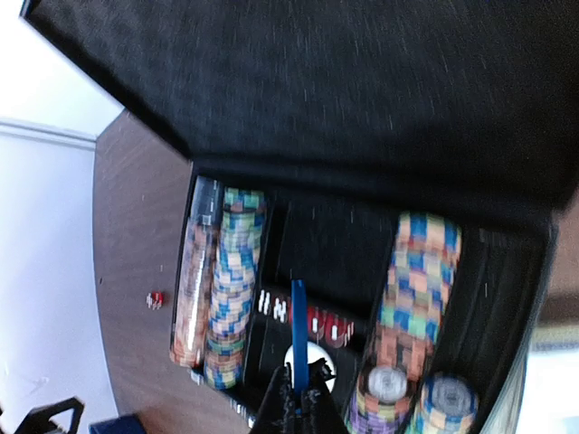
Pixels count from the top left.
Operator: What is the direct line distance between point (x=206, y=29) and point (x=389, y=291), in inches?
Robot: ~6.6 inches
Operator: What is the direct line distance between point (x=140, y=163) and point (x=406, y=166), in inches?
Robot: ~15.2 inches
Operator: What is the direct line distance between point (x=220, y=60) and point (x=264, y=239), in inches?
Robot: ~5.5 inches
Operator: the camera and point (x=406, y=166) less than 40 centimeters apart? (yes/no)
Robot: yes
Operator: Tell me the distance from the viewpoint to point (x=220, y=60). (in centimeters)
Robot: 14.1 centimeters from the camera.
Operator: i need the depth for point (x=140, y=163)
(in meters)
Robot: I'd say 0.413 meters.
